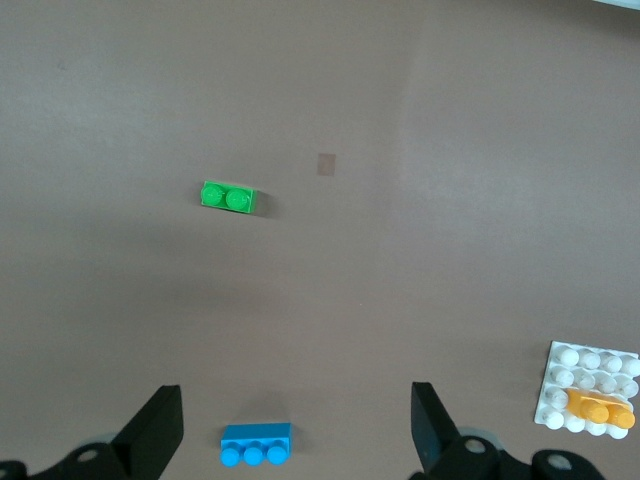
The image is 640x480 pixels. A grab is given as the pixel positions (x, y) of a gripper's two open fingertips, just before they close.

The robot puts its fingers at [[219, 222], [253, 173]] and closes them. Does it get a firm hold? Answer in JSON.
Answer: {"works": true}

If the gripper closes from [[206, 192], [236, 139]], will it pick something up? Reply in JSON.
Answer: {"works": false, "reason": "finger_hits_object"}

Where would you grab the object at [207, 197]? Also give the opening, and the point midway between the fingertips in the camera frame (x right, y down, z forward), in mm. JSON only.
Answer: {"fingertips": [[228, 216], [233, 178]], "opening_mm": 51, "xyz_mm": [-122, -62, 513]}

